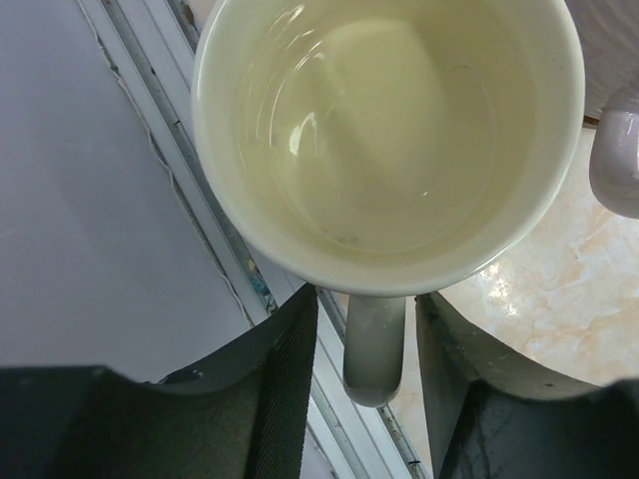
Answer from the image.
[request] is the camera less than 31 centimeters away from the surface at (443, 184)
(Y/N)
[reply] Y.
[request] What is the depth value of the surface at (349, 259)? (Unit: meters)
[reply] It's about 0.112 meters away.
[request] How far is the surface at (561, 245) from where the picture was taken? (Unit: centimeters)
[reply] 18.5 centimeters from the camera.
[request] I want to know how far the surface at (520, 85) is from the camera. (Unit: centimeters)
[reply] Roughly 10.4 centimeters.
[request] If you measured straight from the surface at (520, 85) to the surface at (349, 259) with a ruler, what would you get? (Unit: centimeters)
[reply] 6.2 centimeters
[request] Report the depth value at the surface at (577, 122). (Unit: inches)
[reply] I'd estimate 3.5 inches.
